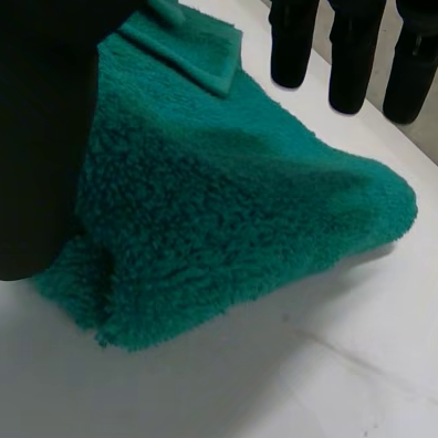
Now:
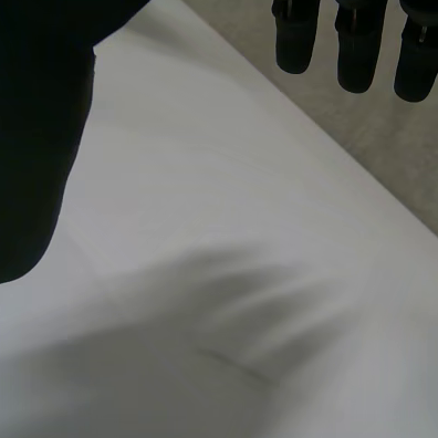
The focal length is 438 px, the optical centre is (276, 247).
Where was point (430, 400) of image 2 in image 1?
out of view
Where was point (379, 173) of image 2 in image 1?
[420, 138]
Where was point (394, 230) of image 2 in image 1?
out of view
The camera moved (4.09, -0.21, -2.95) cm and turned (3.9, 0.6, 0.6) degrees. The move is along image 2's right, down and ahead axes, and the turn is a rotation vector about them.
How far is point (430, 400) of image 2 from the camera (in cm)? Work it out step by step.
Same point in image 1: out of view, so can't triangulate
Depth ~ 27.7 cm
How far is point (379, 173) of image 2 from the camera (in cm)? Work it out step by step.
Same point in image 1: (420, 138)
Lens distortion: small
Without the rotation = (420, 138) rotated by (-3.9, -0.6, -0.6) degrees = (412, 168)
Shift in x = 412 - 379 = 33 px
Pixels from centre = 412 - 276 = 136 px
Depth = (focal length * move right - pixels from centre * move ahead) / shift = (438 * 4.09 - 136 * (-2.95)) / 33 = (1791.42 - (-401.2)) / 33 = 2192.62 / 33 = 66.4 cm
